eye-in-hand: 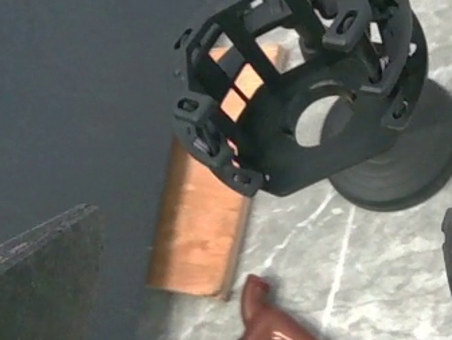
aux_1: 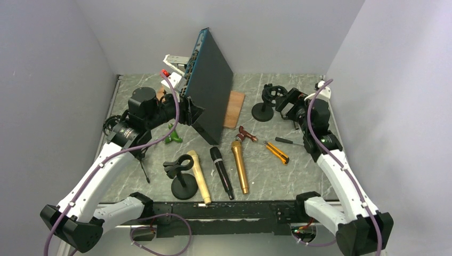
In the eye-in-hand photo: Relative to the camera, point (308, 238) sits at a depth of 440 mm.
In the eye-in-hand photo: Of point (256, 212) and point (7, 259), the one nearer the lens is point (7, 259).
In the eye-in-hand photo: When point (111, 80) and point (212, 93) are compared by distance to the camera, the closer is point (212, 93).
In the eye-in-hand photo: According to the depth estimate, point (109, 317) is 446 mm from the camera.
